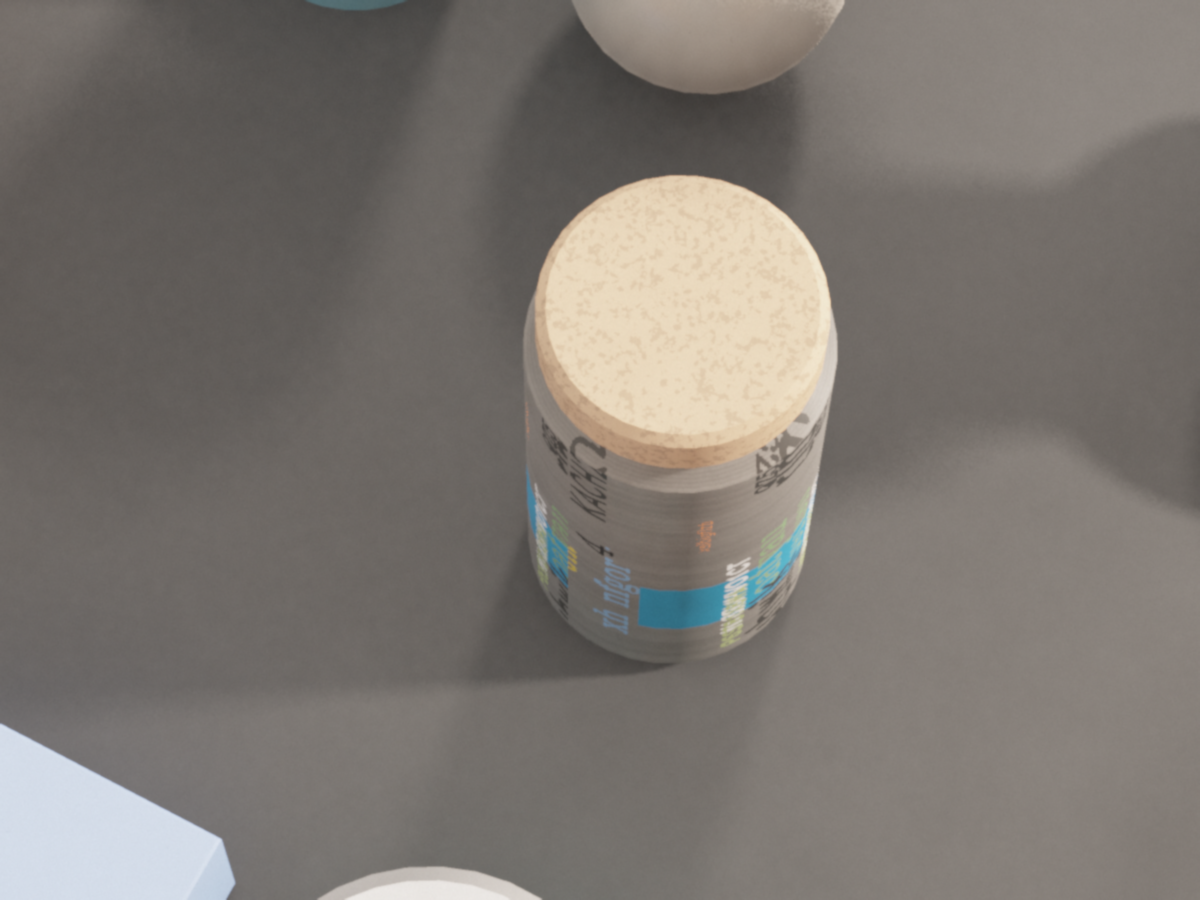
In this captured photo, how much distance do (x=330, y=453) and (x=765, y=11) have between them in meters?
0.139

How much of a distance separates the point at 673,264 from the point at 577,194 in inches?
6.12

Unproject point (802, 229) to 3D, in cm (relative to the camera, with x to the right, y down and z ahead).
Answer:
(4.7, -5.1, 91.2)

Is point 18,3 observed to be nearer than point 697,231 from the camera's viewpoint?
No

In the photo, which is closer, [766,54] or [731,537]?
[731,537]

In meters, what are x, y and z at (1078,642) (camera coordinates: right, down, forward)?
(0.106, 0.043, 0.877)

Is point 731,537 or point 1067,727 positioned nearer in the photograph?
point 731,537

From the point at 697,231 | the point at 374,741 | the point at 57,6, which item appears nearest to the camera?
the point at 697,231

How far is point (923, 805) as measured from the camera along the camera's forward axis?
2.834ft

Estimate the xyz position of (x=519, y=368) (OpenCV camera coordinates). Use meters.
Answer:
(-0.018, -0.019, 0.900)

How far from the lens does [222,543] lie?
88.4 cm

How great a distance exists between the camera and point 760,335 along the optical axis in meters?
0.758

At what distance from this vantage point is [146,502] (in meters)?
0.887

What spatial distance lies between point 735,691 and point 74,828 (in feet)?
0.493

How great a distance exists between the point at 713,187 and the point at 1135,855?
19.1 centimetres

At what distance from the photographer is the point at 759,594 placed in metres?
0.845

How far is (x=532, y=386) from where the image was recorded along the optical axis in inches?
30.49

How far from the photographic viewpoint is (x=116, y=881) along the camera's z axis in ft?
2.684

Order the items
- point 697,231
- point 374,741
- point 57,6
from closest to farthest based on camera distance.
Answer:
point 697,231 < point 374,741 < point 57,6

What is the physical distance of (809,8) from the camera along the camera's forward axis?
0.882 metres

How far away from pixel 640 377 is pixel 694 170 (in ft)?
0.563

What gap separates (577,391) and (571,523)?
0.061 m

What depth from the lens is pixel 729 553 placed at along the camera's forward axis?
80.7 centimetres
